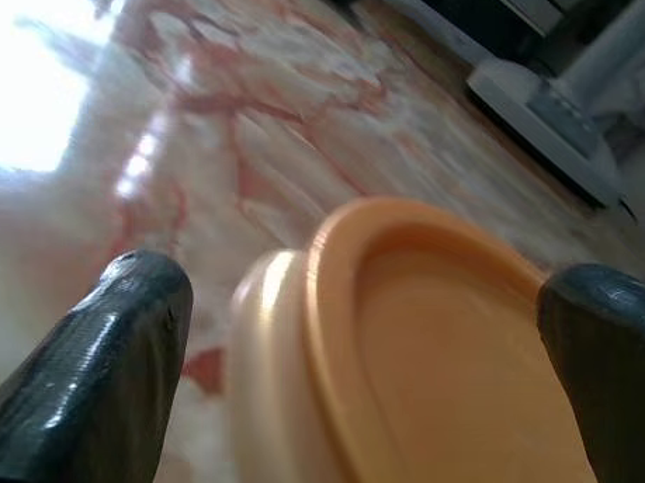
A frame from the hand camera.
How much distance separates the camera from the spot at [253, 197]? 223 mm.
camera to the spot at [16, 392] distance pls 61 mm.
The spot at [519, 35] is how far from the camera? 1013 mm.
Guess how far the spot at [34, 177] is from the lens. 160 mm.
Range to the spot at [173, 204]? 191 mm.
The spot at [210, 288] — depth? 172 mm.
